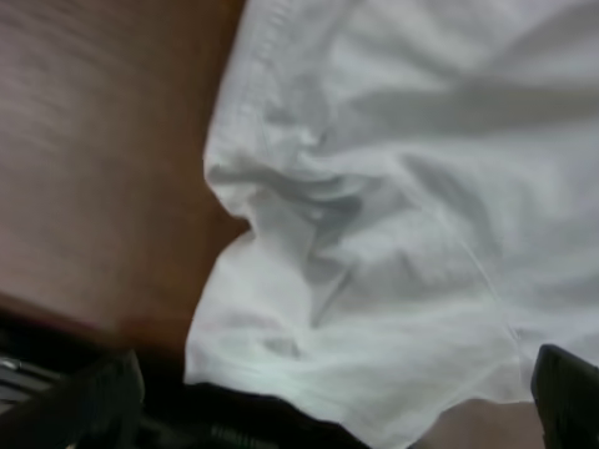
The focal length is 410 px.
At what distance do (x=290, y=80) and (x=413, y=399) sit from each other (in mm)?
196

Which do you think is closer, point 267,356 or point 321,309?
point 321,309

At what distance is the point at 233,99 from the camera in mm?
156

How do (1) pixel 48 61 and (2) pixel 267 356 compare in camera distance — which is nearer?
(1) pixel 48 61

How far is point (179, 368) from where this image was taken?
257 mm

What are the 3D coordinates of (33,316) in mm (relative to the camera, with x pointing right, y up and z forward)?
(-153, -53, 250)

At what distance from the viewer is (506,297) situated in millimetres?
186

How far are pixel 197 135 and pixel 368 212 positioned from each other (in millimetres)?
77

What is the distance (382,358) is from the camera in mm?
223

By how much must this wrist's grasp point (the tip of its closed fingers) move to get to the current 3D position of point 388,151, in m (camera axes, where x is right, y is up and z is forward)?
(0.026, 0.063, 0.061)

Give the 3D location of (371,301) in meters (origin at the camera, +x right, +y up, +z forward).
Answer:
(0.036, -0.039, 0.201)

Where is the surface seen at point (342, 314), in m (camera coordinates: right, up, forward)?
(0.023, -0.047, 0.209)

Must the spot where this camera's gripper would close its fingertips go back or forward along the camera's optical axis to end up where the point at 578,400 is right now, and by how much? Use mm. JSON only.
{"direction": "back", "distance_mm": 22}

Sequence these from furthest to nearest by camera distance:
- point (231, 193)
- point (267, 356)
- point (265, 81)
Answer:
1. point (267, 356)
2. point (231, 193)
3. point (265, 81)

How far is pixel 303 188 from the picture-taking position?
17.2 cm

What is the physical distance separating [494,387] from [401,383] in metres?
0.05

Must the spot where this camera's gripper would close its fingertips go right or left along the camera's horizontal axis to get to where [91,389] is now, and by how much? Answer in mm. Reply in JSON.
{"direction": "left", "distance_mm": 48}

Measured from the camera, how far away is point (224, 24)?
141 mm

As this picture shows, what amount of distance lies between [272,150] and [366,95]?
0.04 meters

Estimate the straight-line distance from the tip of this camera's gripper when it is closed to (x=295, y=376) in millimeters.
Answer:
157

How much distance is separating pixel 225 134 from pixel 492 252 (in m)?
0.12

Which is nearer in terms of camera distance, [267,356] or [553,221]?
[553,221]

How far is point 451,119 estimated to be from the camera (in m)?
0.14

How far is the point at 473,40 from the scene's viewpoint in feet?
0.42

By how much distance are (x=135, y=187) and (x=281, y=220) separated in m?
0.07

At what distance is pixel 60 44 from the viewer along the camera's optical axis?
0.512 ft

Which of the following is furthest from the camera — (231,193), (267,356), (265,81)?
(267,356)
